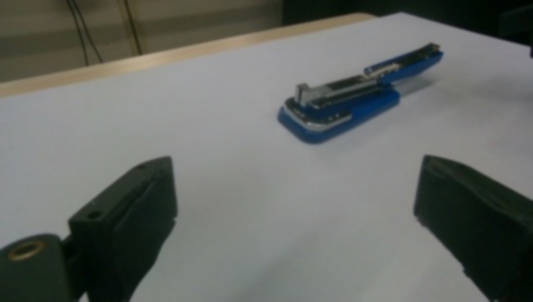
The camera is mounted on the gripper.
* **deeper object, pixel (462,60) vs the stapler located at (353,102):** pixel (462,60)
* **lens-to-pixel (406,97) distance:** 306 mm
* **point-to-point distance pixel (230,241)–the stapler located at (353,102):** 176 mm
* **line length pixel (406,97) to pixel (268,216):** 225 mm
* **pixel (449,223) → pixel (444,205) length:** 5 mm
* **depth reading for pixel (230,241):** 168 mm
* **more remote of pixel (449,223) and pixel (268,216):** pixel (268,216)
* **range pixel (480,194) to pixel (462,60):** 418 mm
